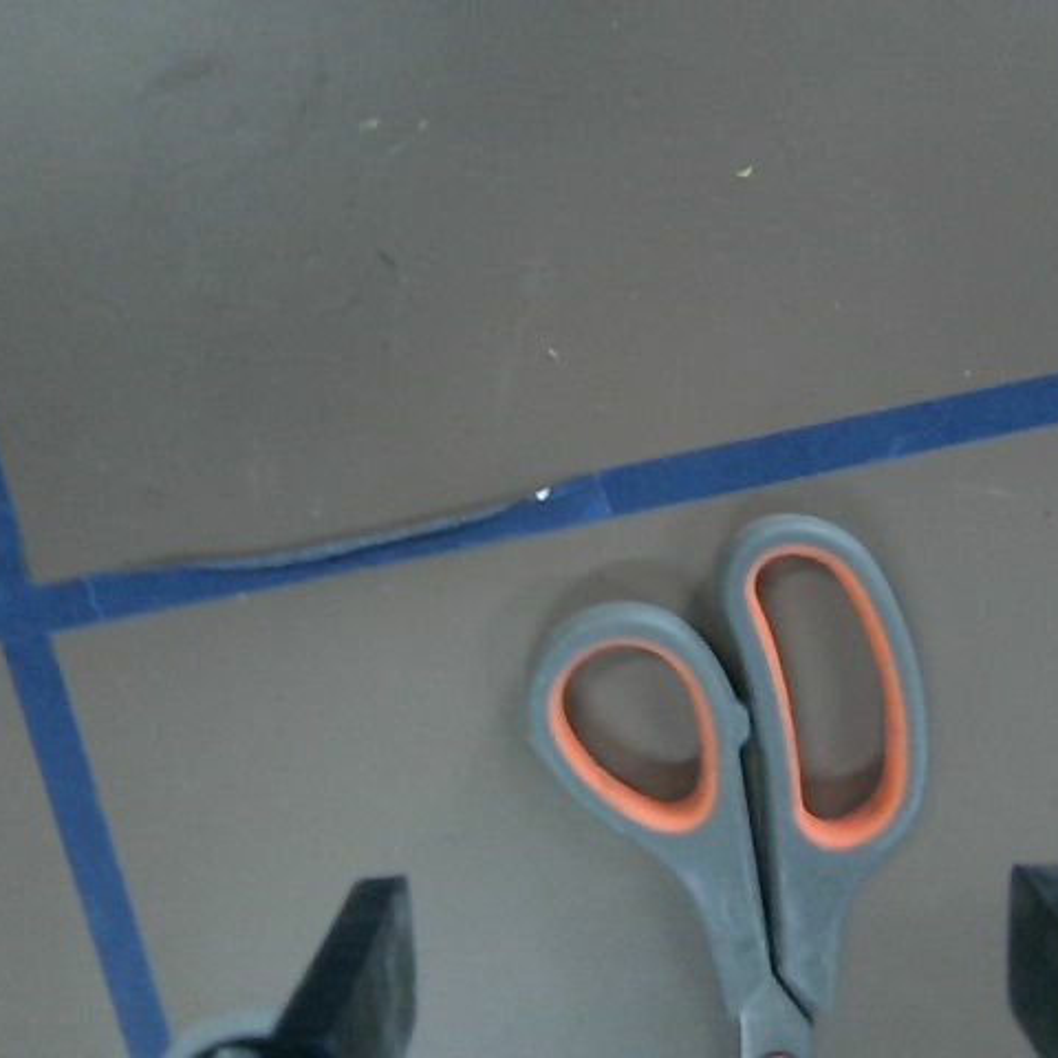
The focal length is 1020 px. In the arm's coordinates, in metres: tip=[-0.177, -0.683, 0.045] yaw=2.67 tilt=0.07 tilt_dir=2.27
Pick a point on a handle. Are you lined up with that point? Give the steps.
Handle: at (823, 858)
Going straight down, the gripper lands at: (671, 773)
Offset right in the picture ≈ 0.031 m
Offset up in the picture ≈ -0.018 m
Picture right, in the arm's axes = (cos(yaw), sin(yaw)) = (cos(2.67), sin(2.67)) = (-0.891, 0.454)
Picture up, in the arm's axes = (-sin(yaw), cos(yaw)) = (-0.454, -0.891)
Move = offset right × picture right + offset up × picture up = 0.031 × (-0.891, 0.454) + (-0.018) × (-0.454, -0.891) = (-0.019, 0.030) m
New position = tip + move = (-0.177, -0.683) + (-0.019, 0.030) = (-0.196, -0.653) m
Length of the move = √((-0.019)² + 0.030²) = 0.036 m
Lined up (within 0.02 m)? 0.036 ≥ 0.02, so no
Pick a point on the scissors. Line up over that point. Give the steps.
Scissors: at (768, 869)
Going straight down, the gripper lands at: (671, 773)
Offset right in the picture ≈ 0.020 m
Offset up in the picture ≈ -0.021 m
Picture right, in the arm's axes = (cos(yaw), sin(yaw)) = (cos(2.67), sin(2.67)) = (-0.891, 0.454)
Picture up, in the arm's axes = (-sin(yaw), cos(yaw)) = (-0.454, -0.891)
Move = offset right × picture right + offset up × picture up = 0.020 × (-0.891, 0.454) + (-0.021) × (-0.454, -0.891) = (-0.008, 0.028) m
New position = tip + move = (-0.177, -0.683) + (-0.008, 0.028) = (-0.185, -0.655) m
Length of the move = √((-0.008)² + 0.028²) = 0.029 m
Already lined up (within 0.02 m)? 0.029 ≥ 0.02, so no
